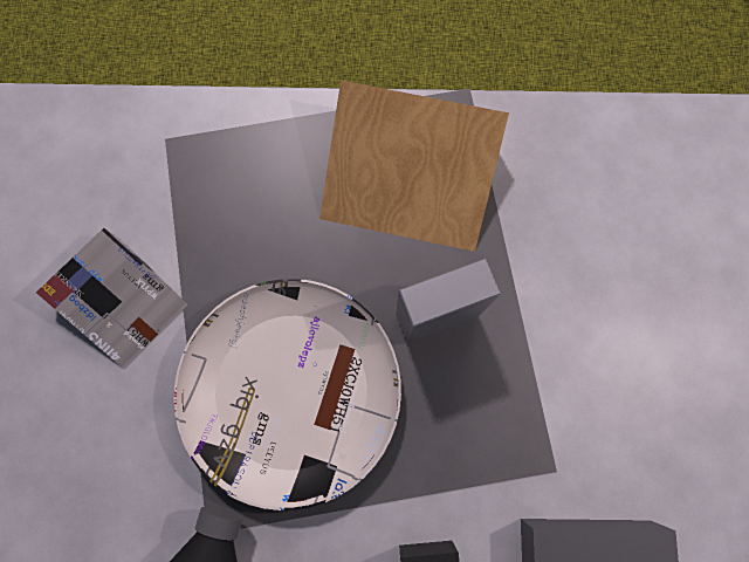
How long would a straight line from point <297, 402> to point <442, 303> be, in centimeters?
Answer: 15 centimeters
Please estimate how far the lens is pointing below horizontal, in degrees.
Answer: 78 deg
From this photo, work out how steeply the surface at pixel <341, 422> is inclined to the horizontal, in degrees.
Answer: 0 deg
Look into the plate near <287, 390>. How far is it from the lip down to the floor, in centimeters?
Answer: 2 centimeters
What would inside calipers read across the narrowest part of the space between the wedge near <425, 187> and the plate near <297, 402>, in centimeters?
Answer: 6 centimeters
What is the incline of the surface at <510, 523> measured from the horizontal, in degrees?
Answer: 0 deg
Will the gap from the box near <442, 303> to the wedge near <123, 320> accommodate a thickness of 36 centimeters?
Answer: nope
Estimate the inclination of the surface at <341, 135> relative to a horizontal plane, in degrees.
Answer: 31 deg
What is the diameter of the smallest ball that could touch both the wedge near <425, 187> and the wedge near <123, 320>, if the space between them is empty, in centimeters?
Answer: 12 centimeters
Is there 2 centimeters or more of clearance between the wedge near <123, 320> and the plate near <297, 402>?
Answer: yep
